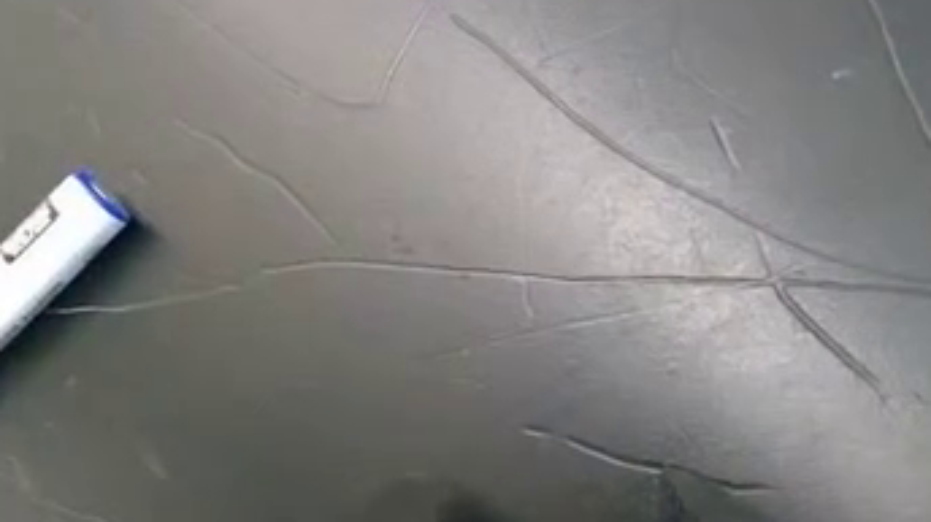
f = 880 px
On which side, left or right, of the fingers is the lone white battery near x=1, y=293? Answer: Left.
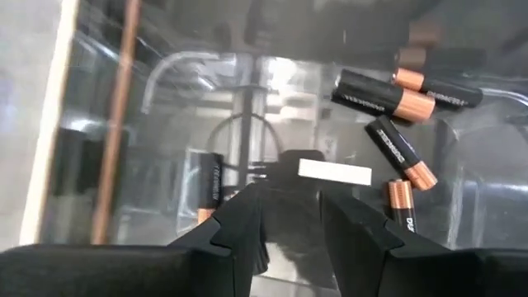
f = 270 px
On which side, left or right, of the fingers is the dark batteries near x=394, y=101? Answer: Right.
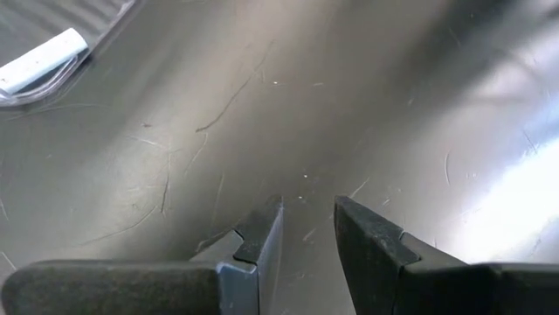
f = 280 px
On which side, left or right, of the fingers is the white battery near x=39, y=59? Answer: Left.
